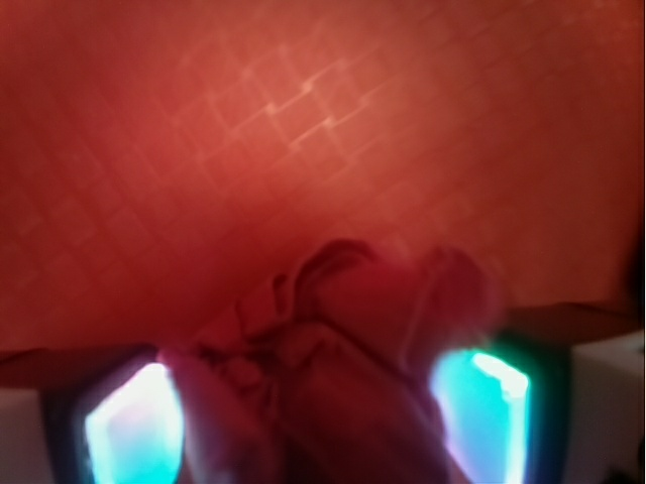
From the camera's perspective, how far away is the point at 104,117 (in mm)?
67

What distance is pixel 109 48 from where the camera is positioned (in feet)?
0.214
